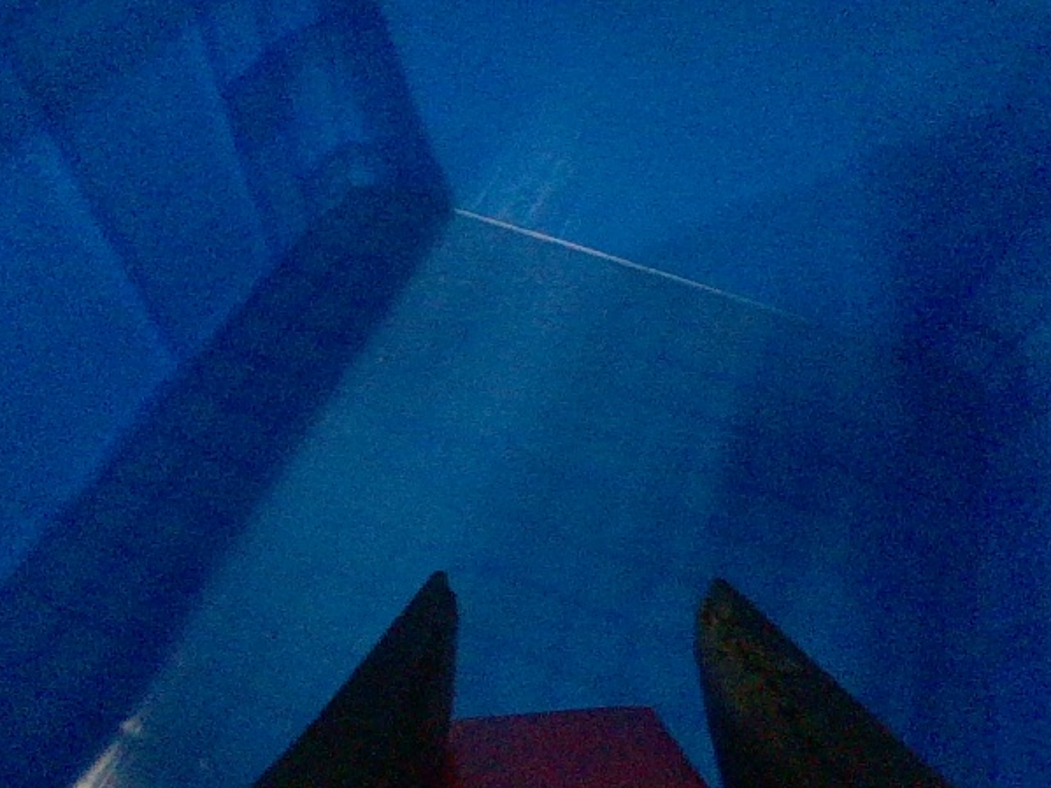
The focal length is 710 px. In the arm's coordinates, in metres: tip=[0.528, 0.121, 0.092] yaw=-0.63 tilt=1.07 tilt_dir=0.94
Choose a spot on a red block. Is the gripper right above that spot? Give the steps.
Red block: at (571, 773)
Where the gripper would land: (539, 743)
Offset right in the image ≈ -0.002 m
Offset up in the image ≈ -0.024 m
Image right, in the arm's axes = (cos(yaw), sin(yaw)) = (cos(-0.63), sin(-0.63)) = (0.808, -0.589)
Image up, in the arm's axes = (-sin(yaw), cos(yaw)) = (0.589, 0.808)
Move = offset right × image right + offset up × image up = -0.002 × (0.808, -0.589) + (-0.024) × (0.589, 0.808) = (-0.016, -0.018) m
Target = tip + move = (0.528, 0.121) + (-0.016, -0.018) = (0.512, 0.103) m
Distance to move = √((-0.016)² + (-0.018)²) = 0.024 m
Lined up (within 0.02 m)? 0.024 ≥ 0.02, so no
